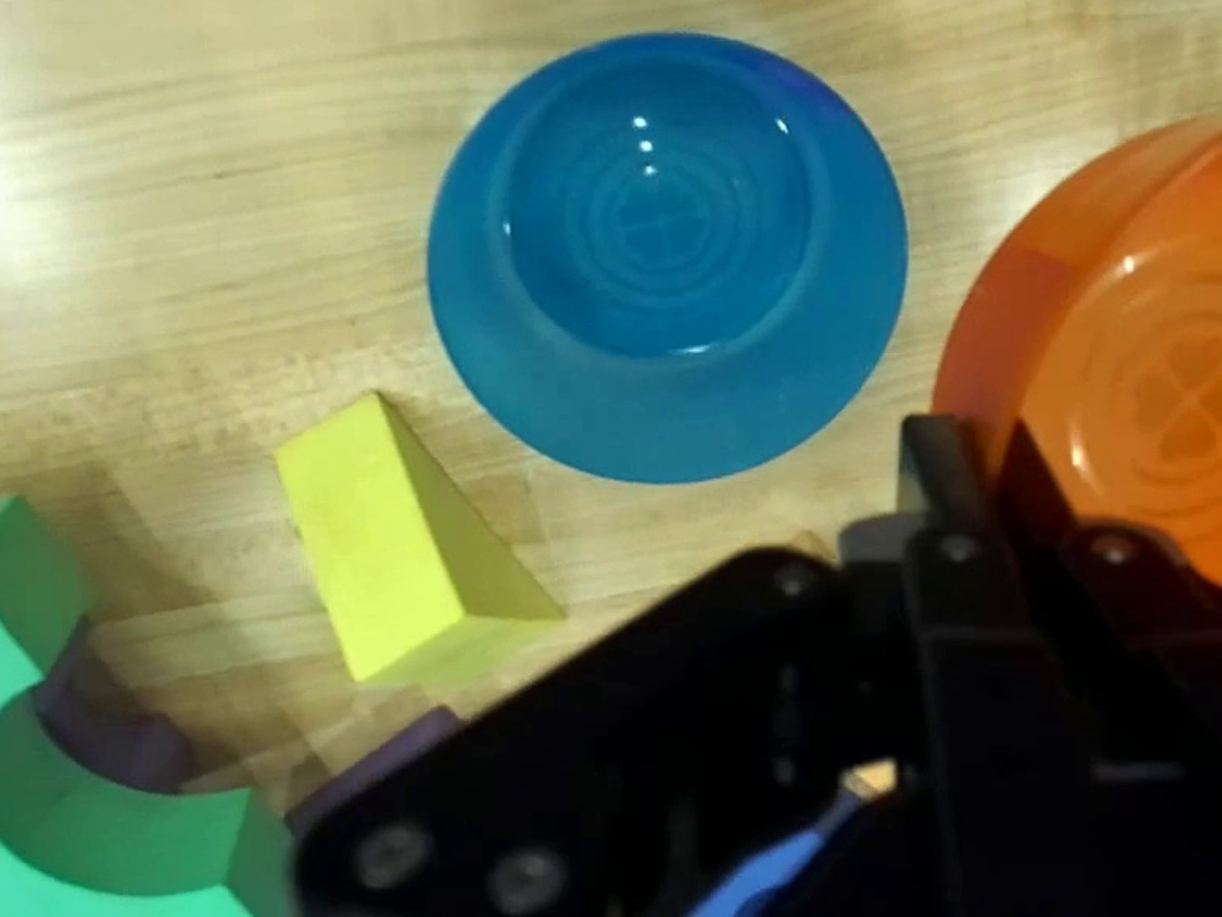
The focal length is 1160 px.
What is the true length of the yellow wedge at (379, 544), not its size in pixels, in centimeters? ~9.3 cm
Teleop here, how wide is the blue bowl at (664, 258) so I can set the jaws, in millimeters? ~120 mm
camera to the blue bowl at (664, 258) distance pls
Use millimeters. ~331 mm
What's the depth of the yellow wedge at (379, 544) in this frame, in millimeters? ~328 mm
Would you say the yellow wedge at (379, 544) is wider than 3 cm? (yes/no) Yes
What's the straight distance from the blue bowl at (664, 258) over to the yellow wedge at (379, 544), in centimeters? ~11.4 cm
